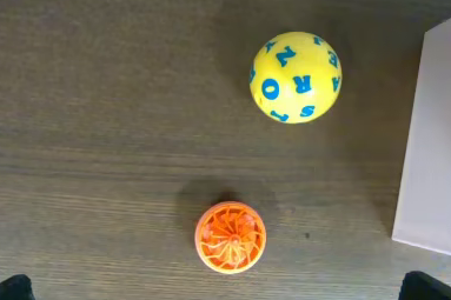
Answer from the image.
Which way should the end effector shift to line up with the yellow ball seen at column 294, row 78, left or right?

Right.

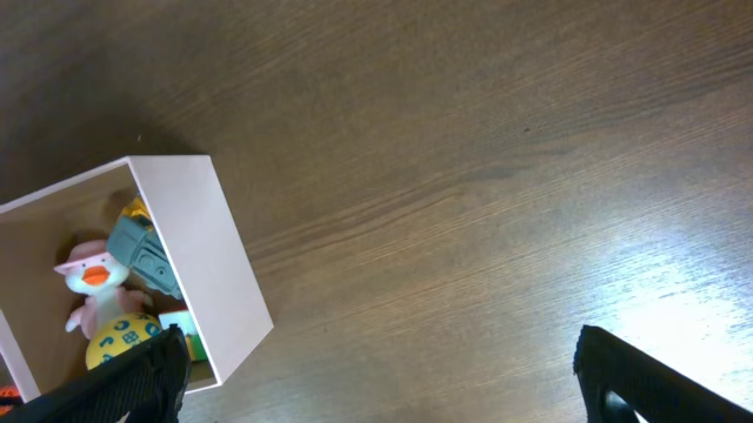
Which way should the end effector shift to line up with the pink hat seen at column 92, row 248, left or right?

Left.

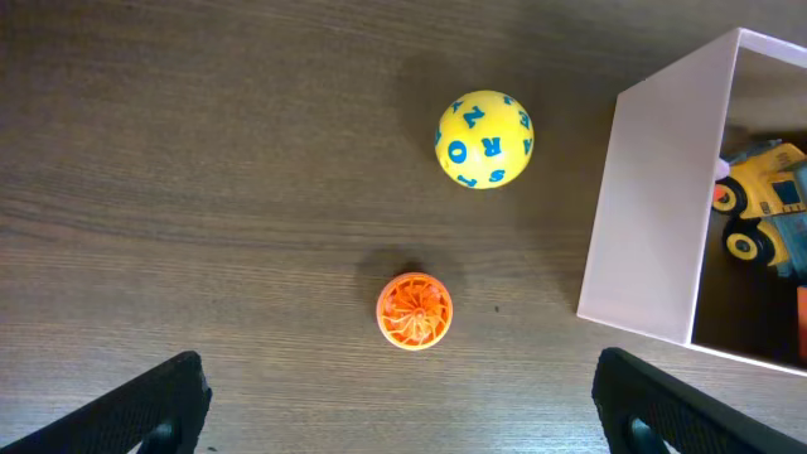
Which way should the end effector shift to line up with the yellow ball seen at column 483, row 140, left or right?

Right.

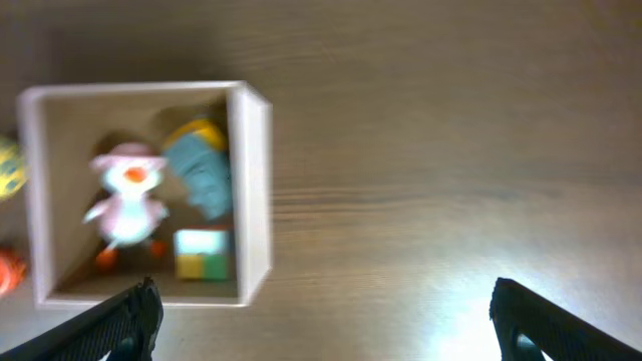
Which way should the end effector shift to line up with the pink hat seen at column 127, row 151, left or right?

Left.

